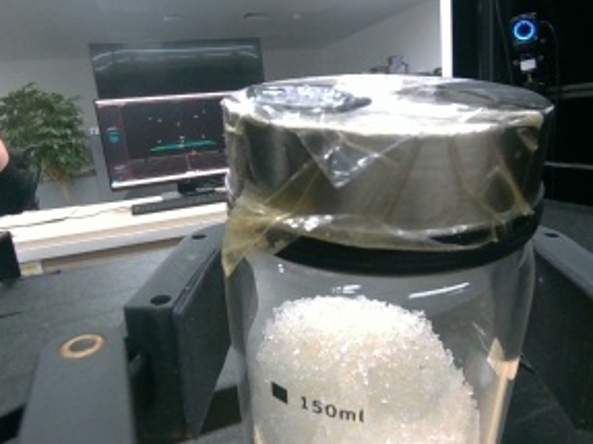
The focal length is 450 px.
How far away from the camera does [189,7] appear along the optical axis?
4.301 metres

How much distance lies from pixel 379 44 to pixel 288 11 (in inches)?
38.55

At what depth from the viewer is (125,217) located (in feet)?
4.981

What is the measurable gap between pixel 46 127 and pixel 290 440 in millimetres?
3992

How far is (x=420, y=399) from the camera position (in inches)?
2.92

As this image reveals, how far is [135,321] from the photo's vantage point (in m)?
0.077

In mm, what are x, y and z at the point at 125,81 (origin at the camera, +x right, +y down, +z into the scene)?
(-1740, -1441, 4734)

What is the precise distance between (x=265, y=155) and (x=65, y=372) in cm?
4.2

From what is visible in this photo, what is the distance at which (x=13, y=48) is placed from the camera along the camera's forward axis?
4.893m

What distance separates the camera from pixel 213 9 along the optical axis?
14.189ft

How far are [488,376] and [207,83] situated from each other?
4928 mm

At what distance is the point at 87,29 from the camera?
4.680m

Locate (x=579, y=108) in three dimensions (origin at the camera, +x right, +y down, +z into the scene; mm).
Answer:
(696, -280, 1040)

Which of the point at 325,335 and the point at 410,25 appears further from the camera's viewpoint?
the point at 410,25

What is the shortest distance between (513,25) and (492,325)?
3.954ft

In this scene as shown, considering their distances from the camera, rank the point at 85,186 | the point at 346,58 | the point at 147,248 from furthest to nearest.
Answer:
the point at 346,58
the point at 85,186
the point at 147,248

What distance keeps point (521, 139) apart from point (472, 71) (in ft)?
4.082

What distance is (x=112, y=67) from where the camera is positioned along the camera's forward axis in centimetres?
471.1

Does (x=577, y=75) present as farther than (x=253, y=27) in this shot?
No

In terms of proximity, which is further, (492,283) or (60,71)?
(60,71)

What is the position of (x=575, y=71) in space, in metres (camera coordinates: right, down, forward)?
(0.673, -0.365, 1.021)

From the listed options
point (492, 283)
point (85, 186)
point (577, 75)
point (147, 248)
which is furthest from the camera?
point (85, 186)

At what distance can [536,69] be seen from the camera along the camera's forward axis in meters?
1.070
